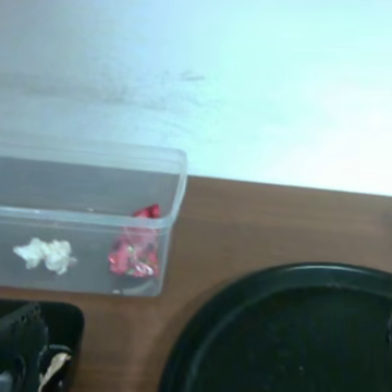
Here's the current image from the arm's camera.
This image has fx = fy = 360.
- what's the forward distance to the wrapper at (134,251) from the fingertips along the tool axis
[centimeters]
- 19.4 cm
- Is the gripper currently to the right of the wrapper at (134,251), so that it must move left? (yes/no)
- Yes
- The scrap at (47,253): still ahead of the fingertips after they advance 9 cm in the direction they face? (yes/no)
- Yes
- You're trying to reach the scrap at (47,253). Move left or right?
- Left
